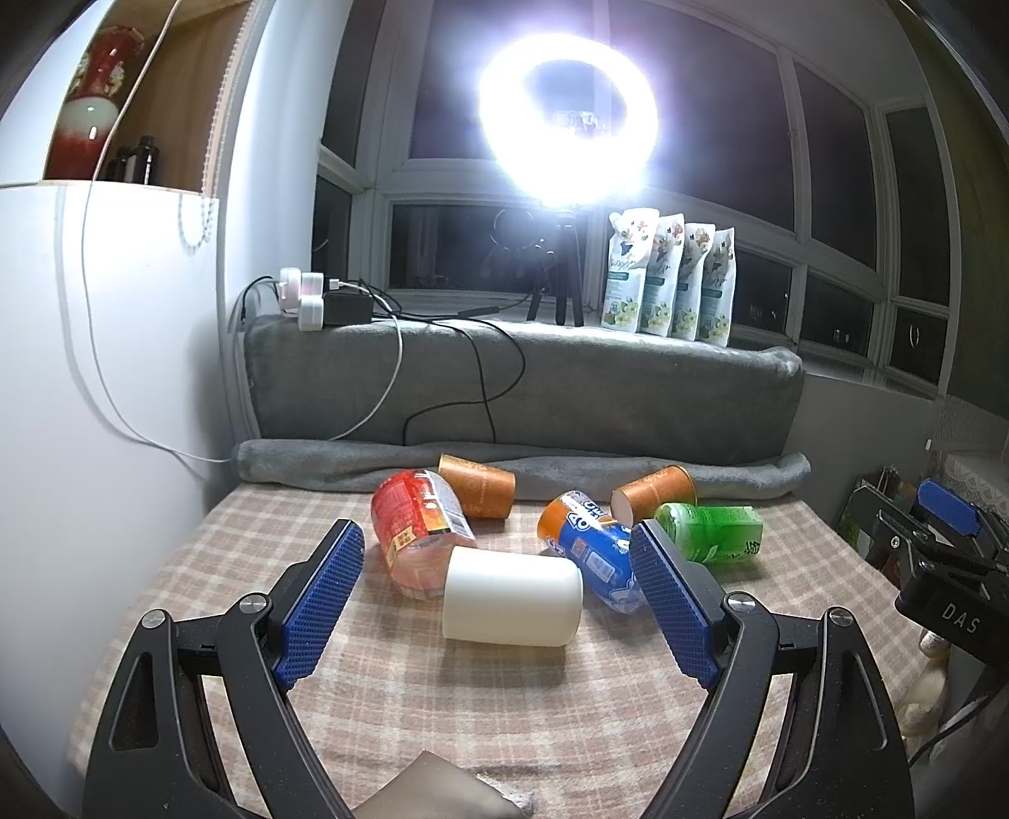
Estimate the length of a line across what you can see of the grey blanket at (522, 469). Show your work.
Physical span ≈ 7.0 cm
Edges: (521, 500), (523, 446)
Span in the image = sqrt((523 - 521)^2 + (500 - 446)^2) = 54 px
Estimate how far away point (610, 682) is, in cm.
23.2
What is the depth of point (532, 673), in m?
0.243
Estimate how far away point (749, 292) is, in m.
1.211
